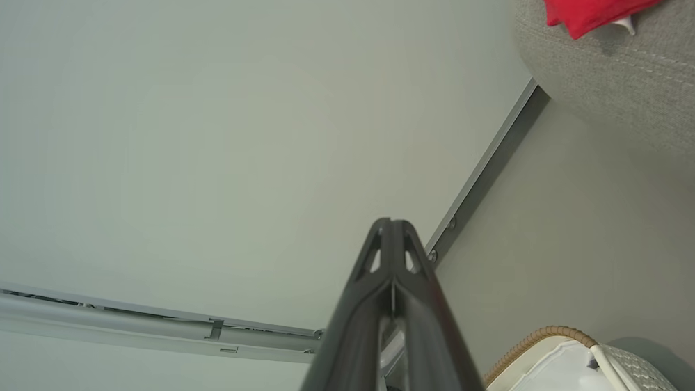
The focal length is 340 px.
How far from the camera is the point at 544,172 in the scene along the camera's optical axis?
24.61 inches

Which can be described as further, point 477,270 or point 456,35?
point 477,270

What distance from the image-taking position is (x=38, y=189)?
0.646m

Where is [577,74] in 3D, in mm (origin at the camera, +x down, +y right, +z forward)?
(-91, 173, 240)

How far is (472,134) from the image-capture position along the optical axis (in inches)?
26.41

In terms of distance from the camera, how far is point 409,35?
569 millimetres

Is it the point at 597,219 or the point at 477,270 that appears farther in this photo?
the point at 477,270

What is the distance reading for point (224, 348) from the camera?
767 mm

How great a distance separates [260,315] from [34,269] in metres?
0.476

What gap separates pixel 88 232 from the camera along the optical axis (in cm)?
70.5

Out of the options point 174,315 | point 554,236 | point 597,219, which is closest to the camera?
point 597,219

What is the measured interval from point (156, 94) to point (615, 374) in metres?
0.716

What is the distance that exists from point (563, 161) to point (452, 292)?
38.8 cm

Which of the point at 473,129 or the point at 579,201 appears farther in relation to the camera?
the point at 473,129

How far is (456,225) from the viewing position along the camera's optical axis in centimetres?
85.3

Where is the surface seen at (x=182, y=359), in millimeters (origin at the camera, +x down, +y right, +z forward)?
(336, -336, 718)

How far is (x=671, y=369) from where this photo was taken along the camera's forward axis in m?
0.353

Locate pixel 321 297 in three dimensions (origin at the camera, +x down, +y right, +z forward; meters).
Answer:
(0.260, -0.064, 0.874)

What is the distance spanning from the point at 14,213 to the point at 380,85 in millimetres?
719

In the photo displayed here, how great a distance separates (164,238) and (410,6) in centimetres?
64.6

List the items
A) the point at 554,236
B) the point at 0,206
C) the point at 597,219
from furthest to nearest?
the point at 0,206 → the point at 554,236 → the point at 597,219

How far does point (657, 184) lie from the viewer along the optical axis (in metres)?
0.425

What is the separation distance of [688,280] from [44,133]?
0.969 metres
